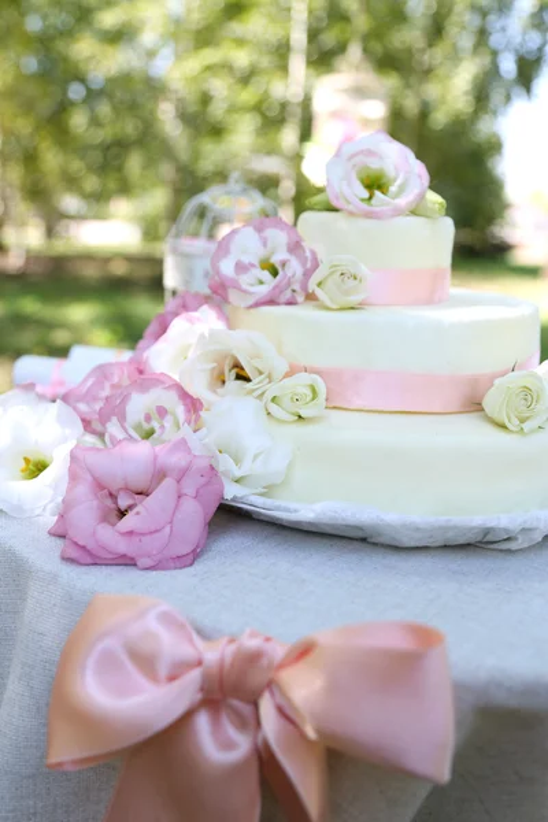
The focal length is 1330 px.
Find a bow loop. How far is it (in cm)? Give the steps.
Position in the image: (376, 695)
Edges: (287, 654), (452, 732)
Apparent span = √((452 - 287)² + (732 - 654)²) = 183 px
Physical span ≈ 10.2 cm
Distance from the camera = focal length × physical span / apparent span = 1330 × 10.2 / 183 = 74.1 cm
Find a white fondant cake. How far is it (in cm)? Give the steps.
Position in the image: (396, 350)
Edges: (319, 213), (470, 514)
Apparent span = √((470 - 319)² + (514 - 213)²) = 337 px
Physical span ≈ 24.2 cm
Distance from the camera = focal length × physical span / apparent span = 1330 × 24.2 / 337 = 95.5 cm
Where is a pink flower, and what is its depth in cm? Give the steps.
Position in the image: (137, 504)
Edges: (56, 519), (222, 491)
Apparent span = √((222 - 56)² + (519 - 491)²) = 168 px
Physical span ≈ 11.1 cm
Distance from the camera = focal length × physical span / apparent span = 1330 × 11.1 / 168 = 87.9 cm
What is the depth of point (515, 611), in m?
0.827
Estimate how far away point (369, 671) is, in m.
0.747
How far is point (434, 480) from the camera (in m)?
0.927
